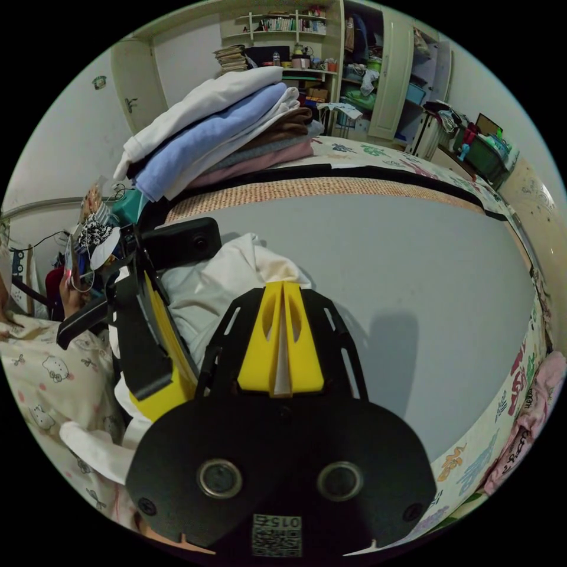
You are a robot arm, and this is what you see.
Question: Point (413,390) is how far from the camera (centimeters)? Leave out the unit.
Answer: 20.8

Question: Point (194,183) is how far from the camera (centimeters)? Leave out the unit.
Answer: 47.7

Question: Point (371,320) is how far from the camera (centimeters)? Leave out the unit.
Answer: 27.5

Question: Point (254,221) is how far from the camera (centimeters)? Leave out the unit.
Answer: 39.9

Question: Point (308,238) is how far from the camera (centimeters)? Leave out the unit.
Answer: 36.4

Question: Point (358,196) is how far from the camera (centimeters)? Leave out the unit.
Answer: 43.9

